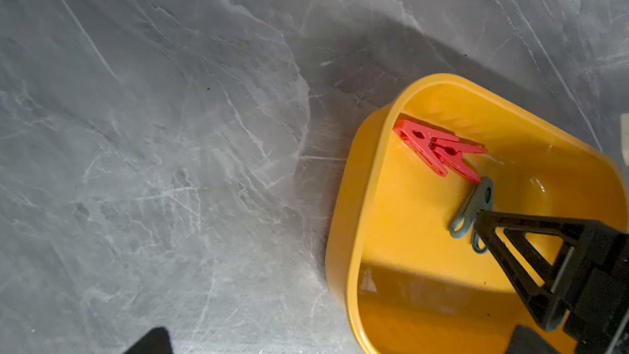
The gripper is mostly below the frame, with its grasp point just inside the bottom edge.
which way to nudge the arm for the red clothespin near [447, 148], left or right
Right
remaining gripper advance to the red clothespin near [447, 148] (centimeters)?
17.8 cm
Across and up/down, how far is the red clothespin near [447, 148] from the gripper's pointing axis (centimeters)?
7.7 cm right; 3.3 cm down
